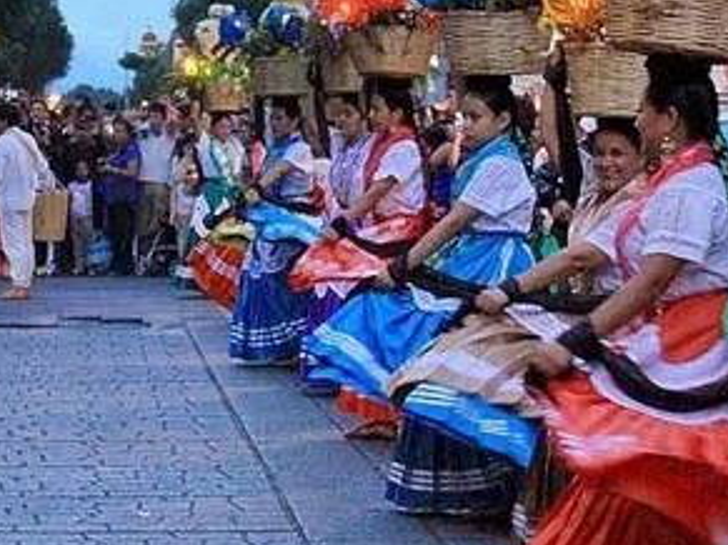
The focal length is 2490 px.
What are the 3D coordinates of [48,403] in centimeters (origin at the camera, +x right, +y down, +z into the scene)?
(-181, 75, 1418)

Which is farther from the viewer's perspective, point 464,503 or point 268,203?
point 268,203

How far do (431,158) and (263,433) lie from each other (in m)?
1.70

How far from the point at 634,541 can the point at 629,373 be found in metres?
0.46

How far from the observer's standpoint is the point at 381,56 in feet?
44.2

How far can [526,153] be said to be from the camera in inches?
439

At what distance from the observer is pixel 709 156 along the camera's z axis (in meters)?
7.21

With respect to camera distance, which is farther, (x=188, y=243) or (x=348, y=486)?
(x=188, y=243)

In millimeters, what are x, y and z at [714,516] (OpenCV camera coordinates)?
(915, 639, 6624)

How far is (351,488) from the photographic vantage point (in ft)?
36.0

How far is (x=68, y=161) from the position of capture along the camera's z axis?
29.6m

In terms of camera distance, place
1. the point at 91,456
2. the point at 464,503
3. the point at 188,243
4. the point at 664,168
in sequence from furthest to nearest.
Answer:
1. the point at 188,243
2. the point at 91,456
3. the point at 464,503
4. the point at 664,168

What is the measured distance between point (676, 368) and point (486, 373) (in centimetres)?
65

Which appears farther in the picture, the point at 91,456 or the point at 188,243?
the point at 188,243

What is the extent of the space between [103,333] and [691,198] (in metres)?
12.6

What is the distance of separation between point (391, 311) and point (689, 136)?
412cm

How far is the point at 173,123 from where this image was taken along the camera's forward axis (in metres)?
29.6

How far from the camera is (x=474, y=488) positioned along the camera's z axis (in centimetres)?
1010

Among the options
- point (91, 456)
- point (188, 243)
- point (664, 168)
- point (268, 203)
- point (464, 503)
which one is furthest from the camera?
point (188, 243)

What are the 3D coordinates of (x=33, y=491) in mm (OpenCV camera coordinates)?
(-1436, 954, 10769)

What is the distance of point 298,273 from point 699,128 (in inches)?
224

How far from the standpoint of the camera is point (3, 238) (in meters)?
23.9

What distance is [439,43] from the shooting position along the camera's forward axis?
40.8 ft
